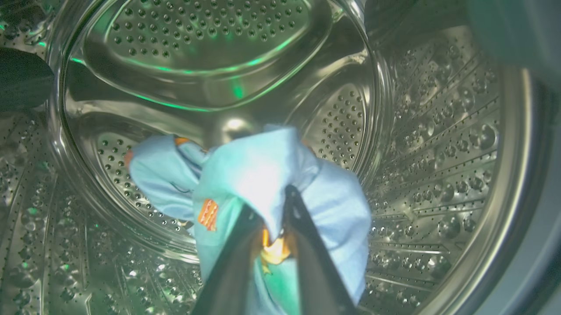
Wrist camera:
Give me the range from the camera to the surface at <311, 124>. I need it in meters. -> The depth of the surface at <311, 124> is 0.358m.
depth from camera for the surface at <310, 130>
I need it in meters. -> The surface at <310, 130> has a depth from the camera of 0.360m.
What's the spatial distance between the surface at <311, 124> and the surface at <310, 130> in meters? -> The surface at <311, 124> and the surface at <310, 130> sit about 0.009m from each other.
